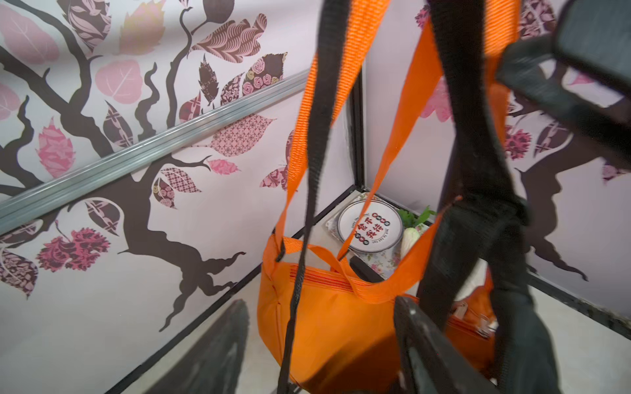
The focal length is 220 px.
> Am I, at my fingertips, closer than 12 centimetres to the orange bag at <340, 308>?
Nope
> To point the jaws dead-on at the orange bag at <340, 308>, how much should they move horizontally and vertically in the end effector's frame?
Right: 2.9 centimetres, then down: 16.6 centimetres
